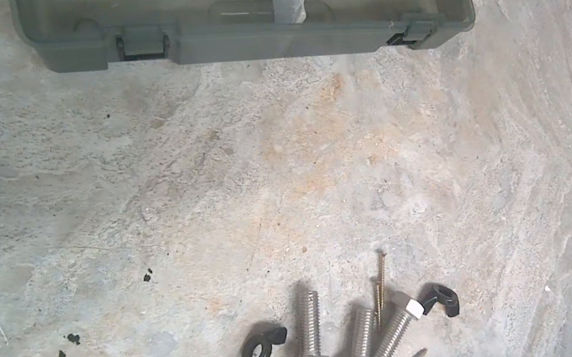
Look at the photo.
What's the range from the camera to the spot at (446, 332)? A rough figure will do. Say it as you would aloud.
=> twelve inches
is the spot at (519, 120) further away than 30 inches from cam
=> no
checking depth order, the spot at (559, 8) or the spot at (548, 353) nearer the camera?
=> the spot at (548, 353)
Checking: how far is the spot at (472, 239) from my camera right now? A rough figure will do. Say it as you would aloud.
=> thirteen inches
Judging from the image, how far is the spot at (519, 120) from the spot at (548, 353)? A rough figure will do. Say it as you would aloud.
=> eight inches
